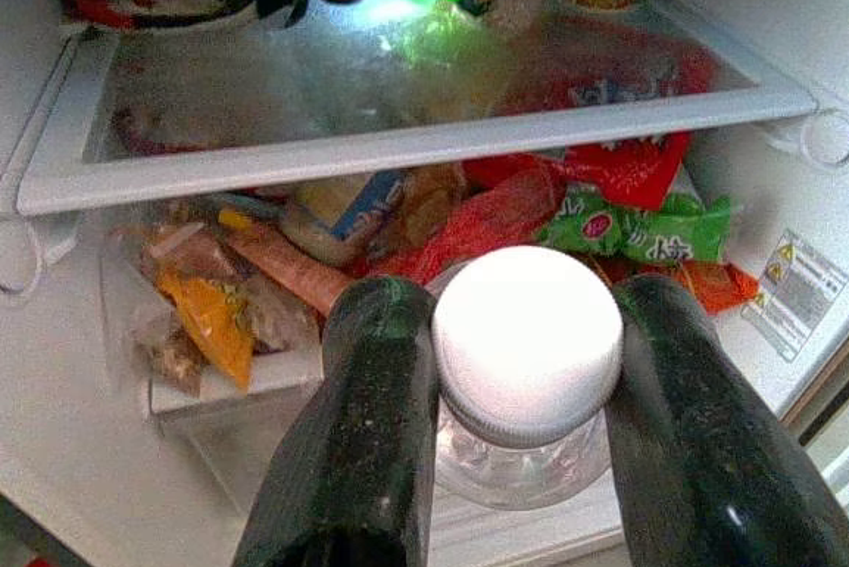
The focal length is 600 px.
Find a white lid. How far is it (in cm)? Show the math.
Location: (524, 324)
Edge pixels: (527, 246), (527, 446)
Size in pixels = 446 - 246 = 200 px
Physical size ≈ 2.9 cm
Depth = focal length × physical size / size in pixels = 600 × 2.9 / 200 = 8.7 cm
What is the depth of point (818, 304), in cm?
51.5
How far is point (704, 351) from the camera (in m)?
0.077
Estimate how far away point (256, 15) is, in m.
0.534
